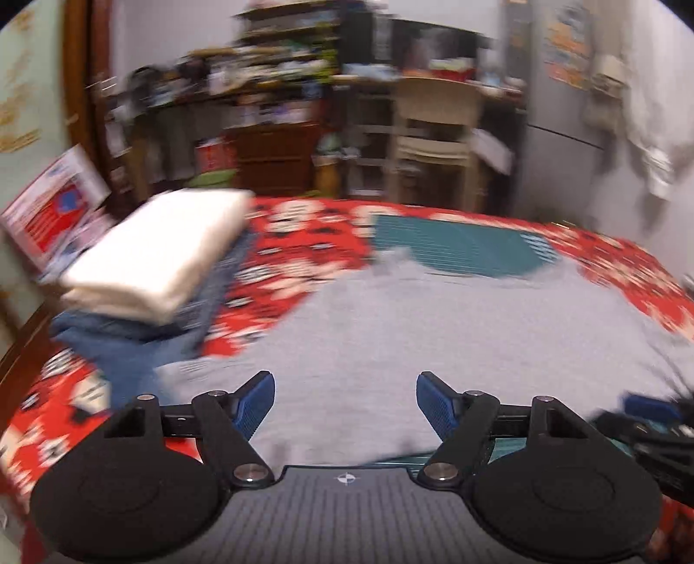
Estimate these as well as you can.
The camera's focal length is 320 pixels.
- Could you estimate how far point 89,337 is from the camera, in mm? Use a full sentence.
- Point 89,337 is at a depth of 236 millimeters.
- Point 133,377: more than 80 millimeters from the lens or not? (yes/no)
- yes
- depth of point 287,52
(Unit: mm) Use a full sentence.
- The camera is separated from point 287,52 by 1479 millimeters.
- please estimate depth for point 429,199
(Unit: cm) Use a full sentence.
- Point 429,199 lies at roughly 170.2 centimeters from the camera.
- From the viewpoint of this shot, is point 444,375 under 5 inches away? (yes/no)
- no
